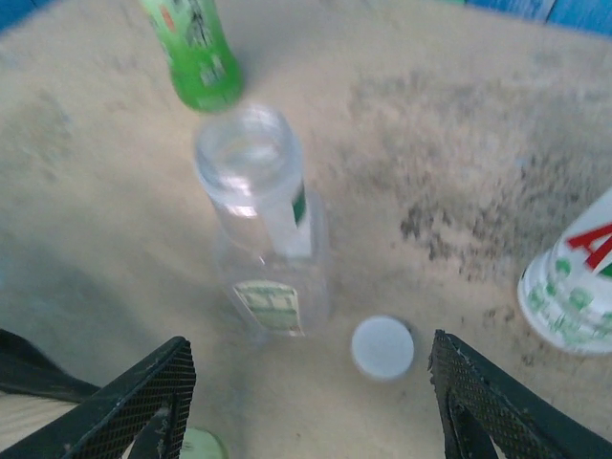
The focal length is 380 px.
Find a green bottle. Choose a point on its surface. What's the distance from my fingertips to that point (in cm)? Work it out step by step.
Where the fingertips would meet: at (311, 355), depth ≈ 9.6 cm
Green bottle: at (191, 47), depth ≈ 31.9 cm
Ahead = object depth − fingertip depth = 31.9 − 9.6 = 22.3 cm
Right of the fingertips ≈ -10.0 cm
Down from the fingertips ≈ -18.7 cm
Total distance = √(ahead² + right² + down²) = √(22.3² + (-10.0)² + (-18.7)²) = 30.8 cm
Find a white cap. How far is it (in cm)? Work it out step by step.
Location: (382, 348)
Edges: (353, 333), (411, 362)
Size in the image = √((411 − 353)² + (362 − 333)²) = 65 px
Real size ≈ 4.0 cm
Distance from the camera = focal length × real size / size in the image = 380 × 4.0 / 65 = 23.4 cm
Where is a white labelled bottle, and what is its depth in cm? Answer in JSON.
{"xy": [573, 287], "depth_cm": 19.4}
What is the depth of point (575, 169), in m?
0.308
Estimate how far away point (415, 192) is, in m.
0.309
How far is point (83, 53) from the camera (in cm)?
45.6
